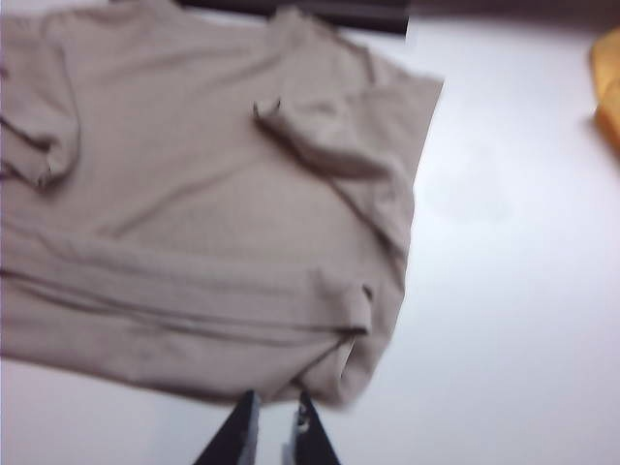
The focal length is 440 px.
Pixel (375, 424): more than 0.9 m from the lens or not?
no
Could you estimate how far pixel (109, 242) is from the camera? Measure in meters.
0.44 m
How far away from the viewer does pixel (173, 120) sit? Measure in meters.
0.49 m
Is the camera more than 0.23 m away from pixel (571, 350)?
yes
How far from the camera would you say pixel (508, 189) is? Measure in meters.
0.46 m
